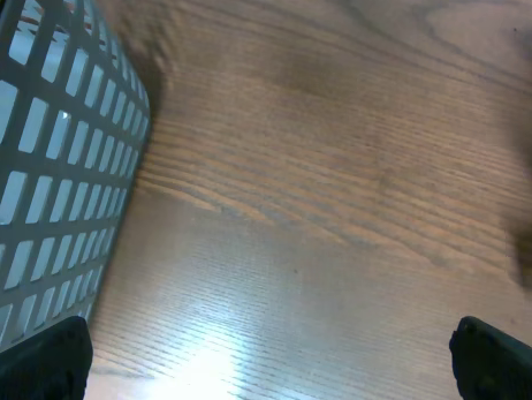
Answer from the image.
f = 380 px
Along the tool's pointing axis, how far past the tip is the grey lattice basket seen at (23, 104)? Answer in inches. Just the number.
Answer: 4.0
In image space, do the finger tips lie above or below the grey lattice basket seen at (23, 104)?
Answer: below
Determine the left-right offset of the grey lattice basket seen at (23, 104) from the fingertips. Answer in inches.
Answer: left: 4.4
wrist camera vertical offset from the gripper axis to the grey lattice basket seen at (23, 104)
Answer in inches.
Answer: up: 1.6
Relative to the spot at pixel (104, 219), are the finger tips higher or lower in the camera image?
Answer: lower
